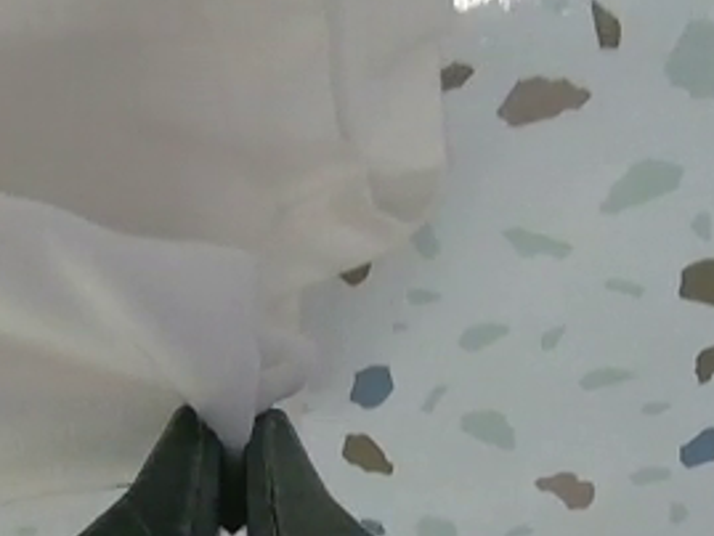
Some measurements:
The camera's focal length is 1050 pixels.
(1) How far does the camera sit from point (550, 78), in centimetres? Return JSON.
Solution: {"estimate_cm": 25.3}
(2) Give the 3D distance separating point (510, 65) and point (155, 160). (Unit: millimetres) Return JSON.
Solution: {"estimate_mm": 86}
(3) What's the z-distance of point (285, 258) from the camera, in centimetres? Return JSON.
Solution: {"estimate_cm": 26.3}
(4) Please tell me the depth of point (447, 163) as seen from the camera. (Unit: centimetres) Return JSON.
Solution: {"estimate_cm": 26.4}
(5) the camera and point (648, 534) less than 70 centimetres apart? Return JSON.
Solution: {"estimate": true}
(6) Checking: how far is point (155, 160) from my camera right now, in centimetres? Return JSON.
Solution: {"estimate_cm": 24.4}
